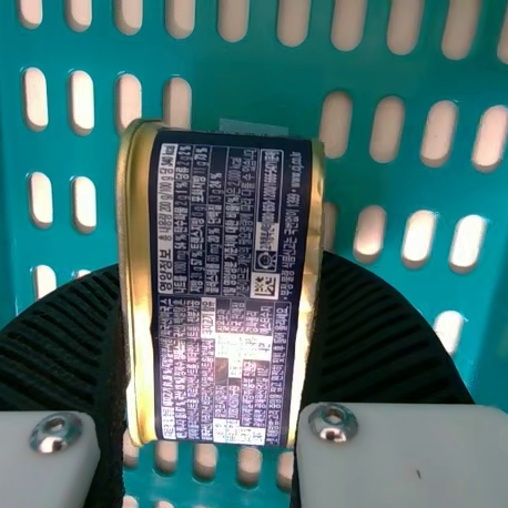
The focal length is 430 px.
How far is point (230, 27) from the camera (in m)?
0.148
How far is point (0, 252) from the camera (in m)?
0.174
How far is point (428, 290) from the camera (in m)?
0.168
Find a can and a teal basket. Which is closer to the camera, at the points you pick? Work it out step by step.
Can: at (220, 210), depth: about 10.9 cm
Teal basket: at (456, 113), depth: about 14.9 cm
Compare the depths: 10.9 < 14.9
Answer: can
